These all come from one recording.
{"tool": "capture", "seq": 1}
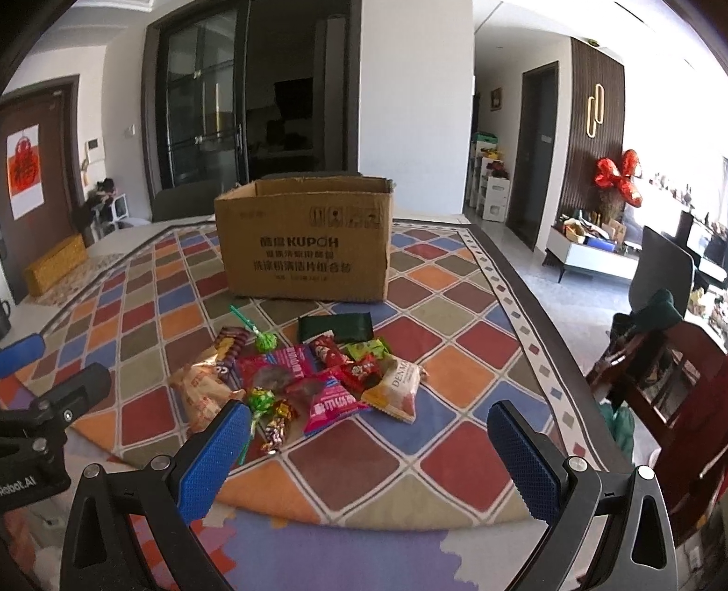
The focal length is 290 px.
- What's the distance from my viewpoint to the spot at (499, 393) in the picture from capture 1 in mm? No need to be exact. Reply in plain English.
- Along the camera's viewing axis, the spot at (499, 393) in the picture from capture 1 is 254 millimeters out.
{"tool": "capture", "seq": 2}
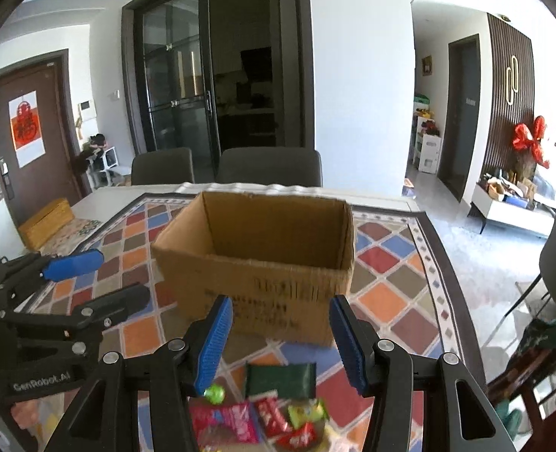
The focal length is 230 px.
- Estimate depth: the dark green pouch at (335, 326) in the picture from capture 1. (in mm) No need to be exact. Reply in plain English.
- The dark green pouch at (335, 326) in the picture from capture 1 appears at a camera distance of 332 millimeters.
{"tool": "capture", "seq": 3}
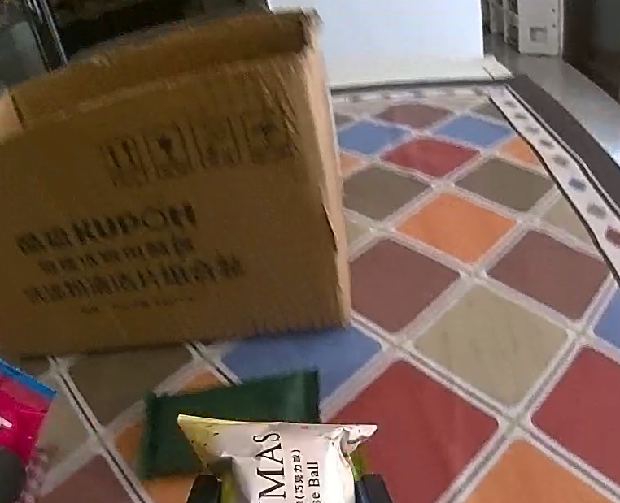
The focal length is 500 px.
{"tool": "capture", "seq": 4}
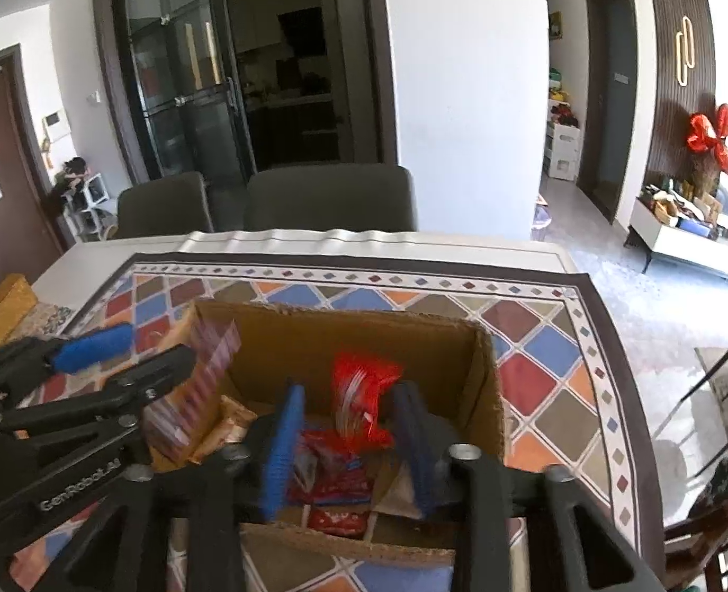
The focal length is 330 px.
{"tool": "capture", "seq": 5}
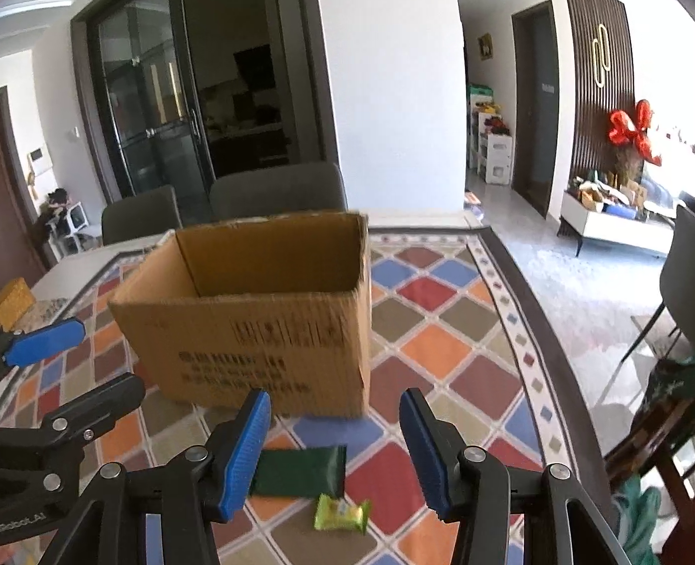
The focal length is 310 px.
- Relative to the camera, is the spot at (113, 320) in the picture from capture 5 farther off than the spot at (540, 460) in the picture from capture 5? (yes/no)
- yes
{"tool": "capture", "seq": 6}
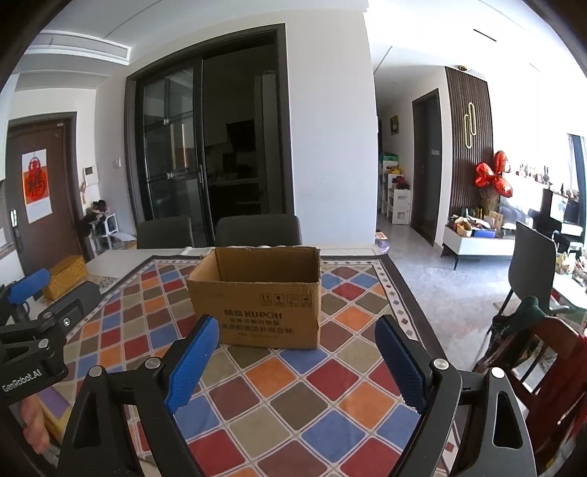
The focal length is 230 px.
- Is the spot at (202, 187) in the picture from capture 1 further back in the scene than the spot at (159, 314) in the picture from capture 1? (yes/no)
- yes
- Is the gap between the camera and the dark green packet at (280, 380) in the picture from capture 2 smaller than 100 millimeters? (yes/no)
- no
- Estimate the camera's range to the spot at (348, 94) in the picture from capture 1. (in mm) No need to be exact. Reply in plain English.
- The range from the camera to the spot at (348, 94) in the picture from capture 1 is 1246 millimeters.
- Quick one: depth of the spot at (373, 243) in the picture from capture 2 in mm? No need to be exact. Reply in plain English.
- Looking through the camera, the spot at (373, 243) in the picture from capture 2 is about 470 millimeters away.
